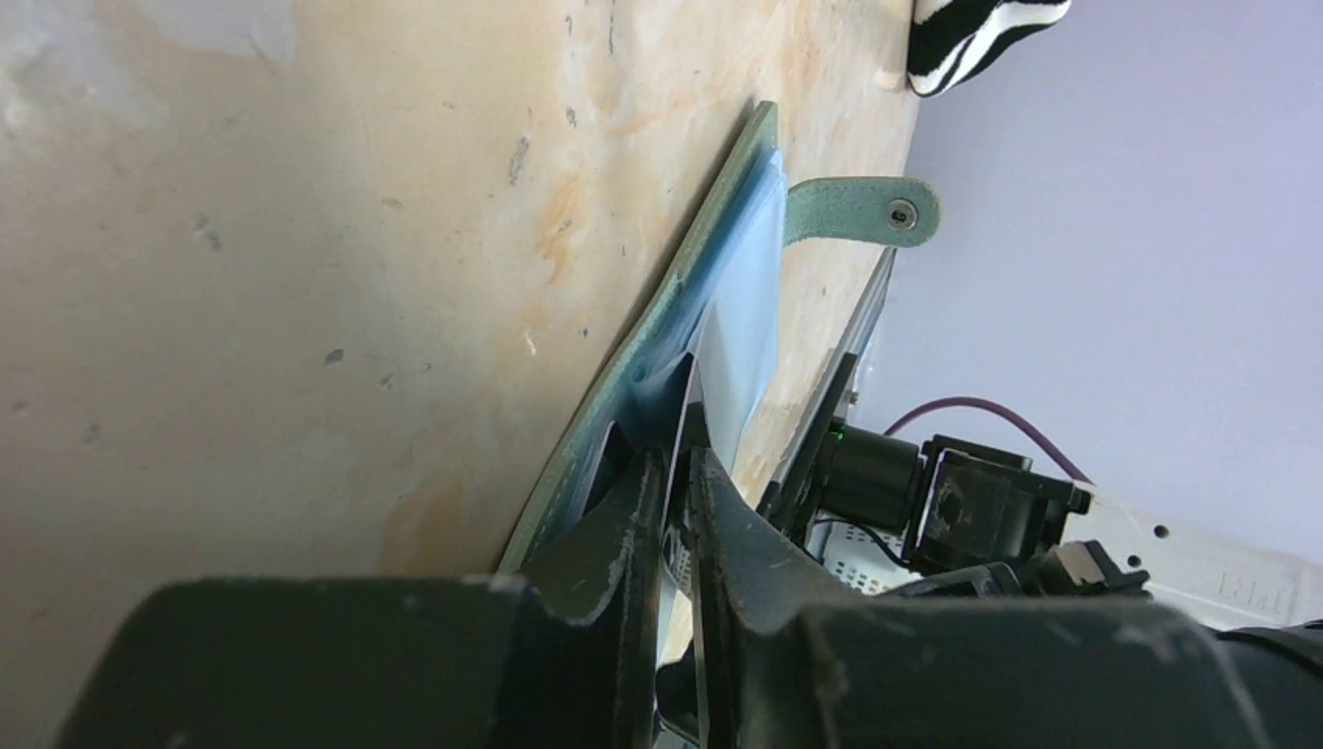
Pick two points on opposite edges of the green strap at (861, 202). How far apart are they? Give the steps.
Actual span ≈ 1.8 cm
Opposite edges: (861, 240), (862, 178)
Span in pixels = √((862 - 861)² + (240 - 178)²) = 62 px
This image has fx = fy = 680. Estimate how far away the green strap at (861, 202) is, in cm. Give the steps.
Distance = focal length × actual span / span in pixels = 680 × 1.8 / 62 = 19.7 cm
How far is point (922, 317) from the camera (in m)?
0.716
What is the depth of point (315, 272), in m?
0.063
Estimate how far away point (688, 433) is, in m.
0.155
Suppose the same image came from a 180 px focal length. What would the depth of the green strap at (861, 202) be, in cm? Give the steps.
Distance = focal length × actual span / span in pixels = 180 × 1.8 / 62 = 5.2 cm
